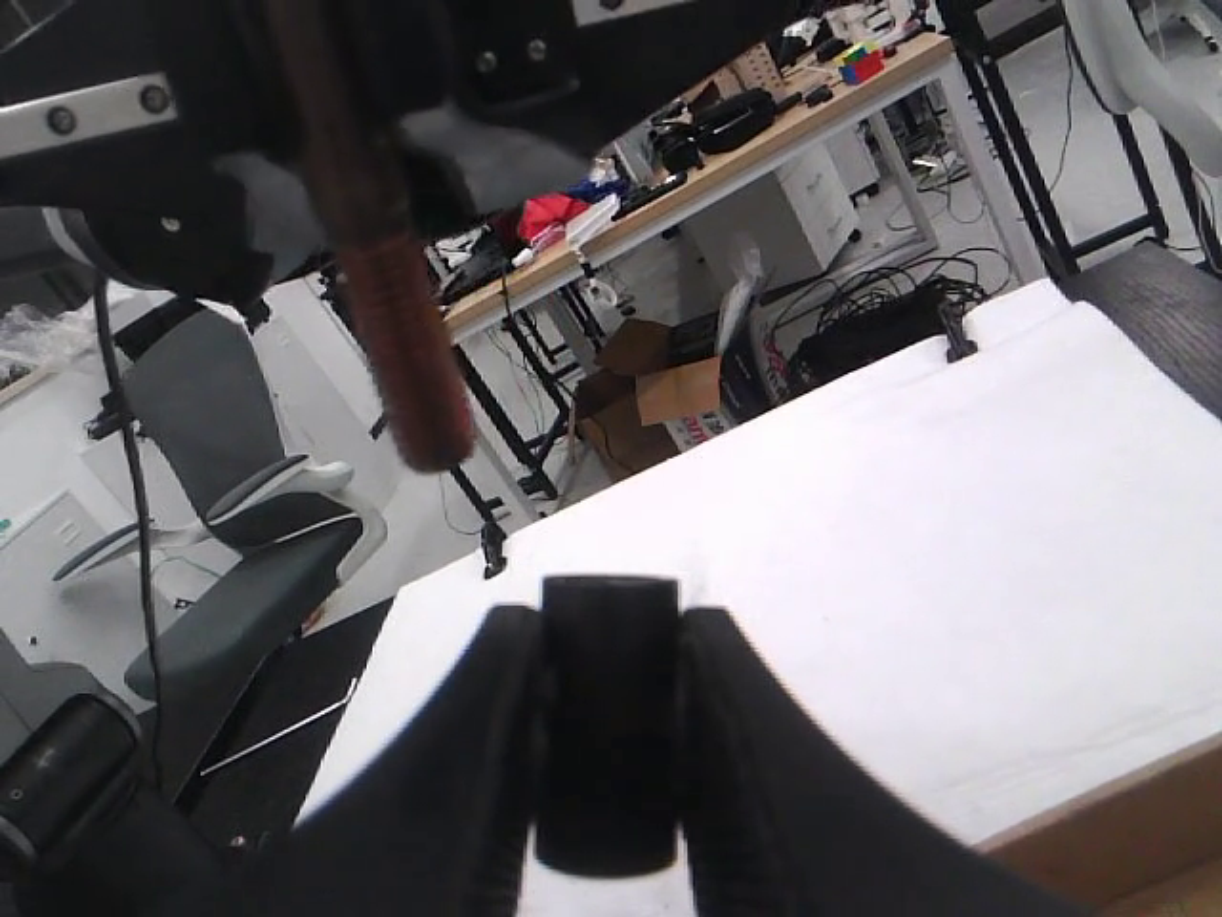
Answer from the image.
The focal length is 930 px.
The smooth black cylindrical sleeve has a width of 0.6 inches.
